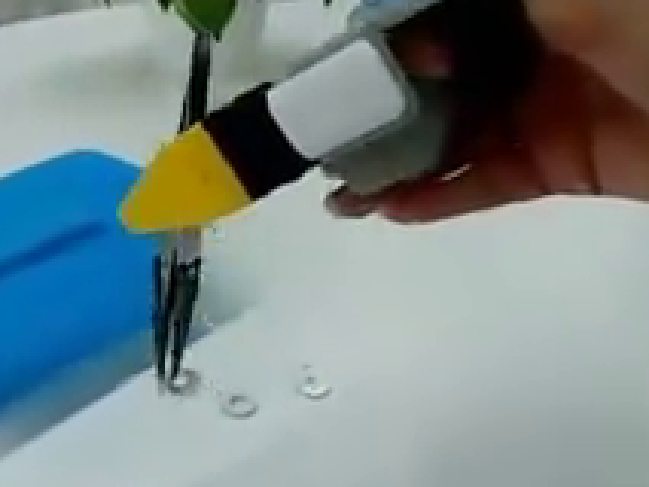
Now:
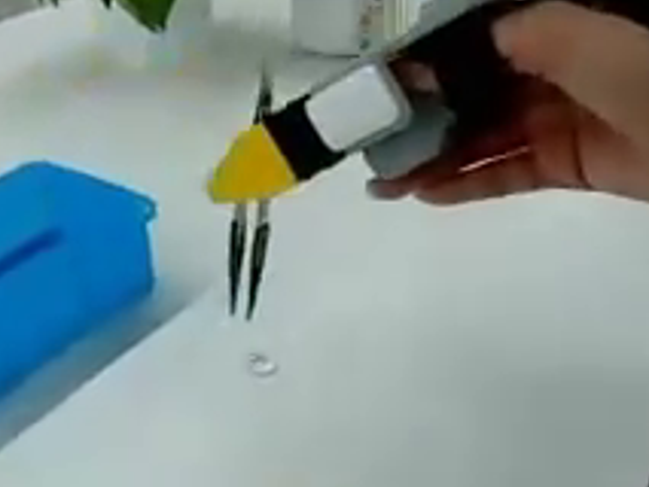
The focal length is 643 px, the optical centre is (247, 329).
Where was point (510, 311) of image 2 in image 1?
[557, 357]
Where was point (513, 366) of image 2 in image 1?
[561, 411]
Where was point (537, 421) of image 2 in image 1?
[584, 468]
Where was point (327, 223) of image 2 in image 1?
[376, 250]
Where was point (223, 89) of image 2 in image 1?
hidden
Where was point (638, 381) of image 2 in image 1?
out of view
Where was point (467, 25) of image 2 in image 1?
moved
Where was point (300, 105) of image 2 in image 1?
moved
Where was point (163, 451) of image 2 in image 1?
[201, 463]
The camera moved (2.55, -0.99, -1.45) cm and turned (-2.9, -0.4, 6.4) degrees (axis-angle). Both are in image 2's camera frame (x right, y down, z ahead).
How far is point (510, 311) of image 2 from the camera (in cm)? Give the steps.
Same point in image 1: (557, 357)
Lens distortion: too large to triangulate
Depth by eye ≈ 33.1 cm
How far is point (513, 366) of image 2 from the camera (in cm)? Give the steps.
Same point in image 1: (561, 411)
Lens distortion: too large to triangulate
Depth by eye ≈ 30.0 cm
